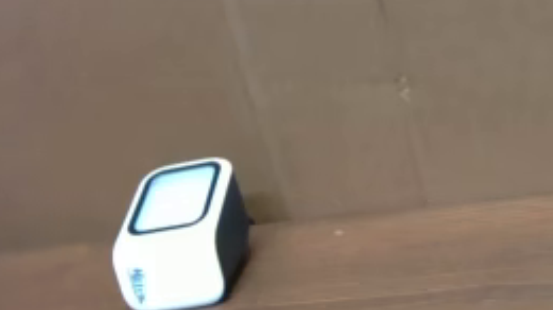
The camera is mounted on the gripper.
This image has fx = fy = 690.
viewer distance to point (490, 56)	579 millimetres
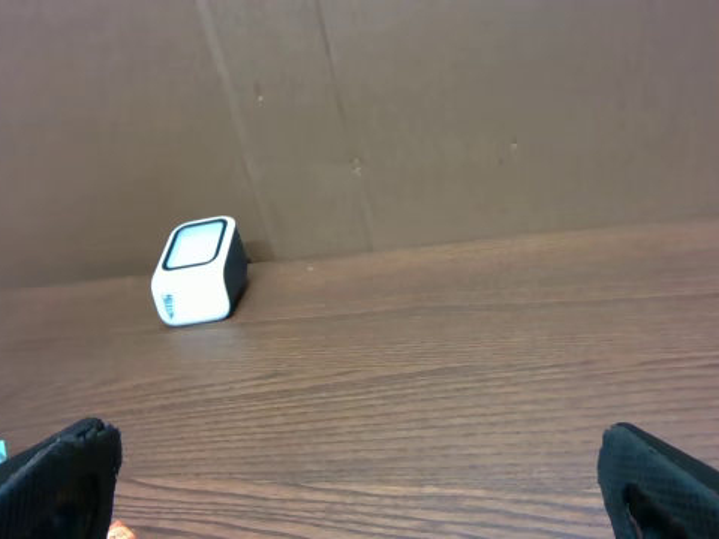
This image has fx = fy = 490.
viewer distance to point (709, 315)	395 millimetres
